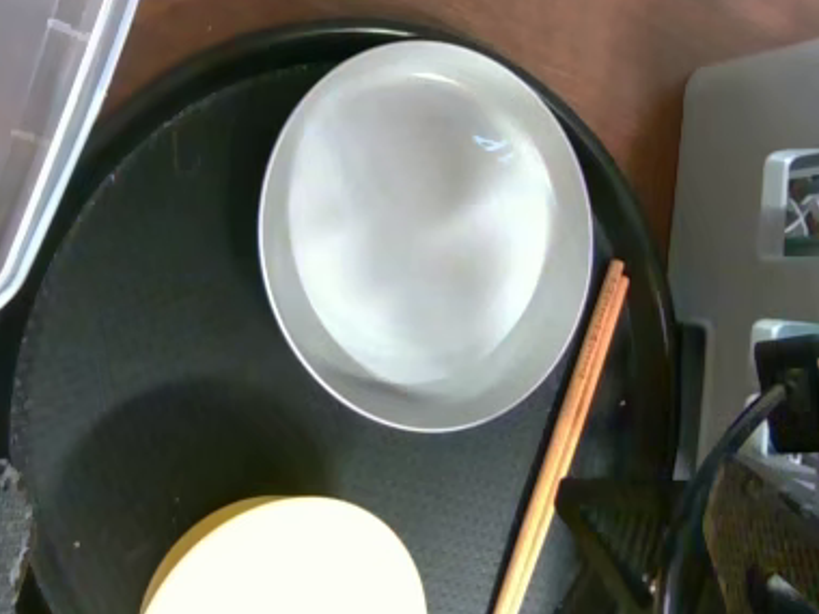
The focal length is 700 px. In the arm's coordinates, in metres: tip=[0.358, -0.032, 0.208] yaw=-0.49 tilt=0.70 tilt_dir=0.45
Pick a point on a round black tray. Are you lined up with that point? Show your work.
Round black tray: pixel (197, 128)
Going straight down, the gripper lands at: (138, 371)
Error right in the image ≈ 0.020 m
Error up in the image ≈ 0.105 m
Image right, in the arm's axes = (cos(yaw), sin(yaw)) = (cos(-0.49), sin(-0.49)) = (0.882, -0.471)
Image up, in the arm's axes = (-sin(yaw), cos(yaw)) = (0.471, 0.882)
Move = error right * image right + error up * image up = 0.020 * (0.882, -0.471) + 0.105 * (0.471, 0.882) = (0.067, 0.083) m
Target = tip + move = (0.358, -0.032) + (0.067, 0.083) = (0.425, 0.051) m
Distance to move = sqrt(0.067^2 + 0.083^2) = 0.107 m
Lined up (within 0.02 m)? 0.107 >= 0.02, so no
